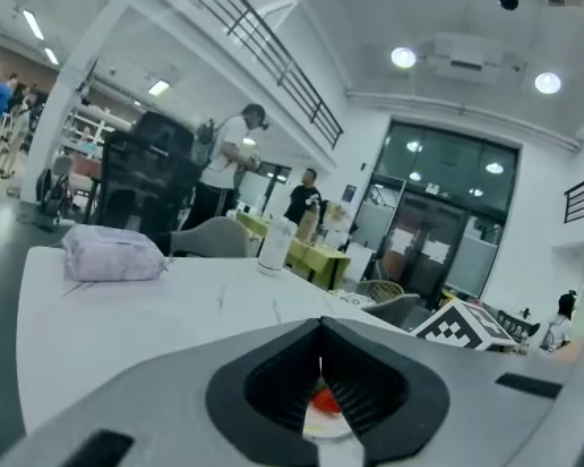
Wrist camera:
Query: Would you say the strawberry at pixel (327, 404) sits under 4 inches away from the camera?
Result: No
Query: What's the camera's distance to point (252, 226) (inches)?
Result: 80 inches
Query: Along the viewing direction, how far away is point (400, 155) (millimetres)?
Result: 4731 millimetres
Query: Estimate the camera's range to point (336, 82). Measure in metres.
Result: 4.52 metres
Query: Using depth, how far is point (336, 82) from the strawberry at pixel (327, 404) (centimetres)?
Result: 623 centimetres
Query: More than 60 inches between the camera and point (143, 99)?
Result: Yes
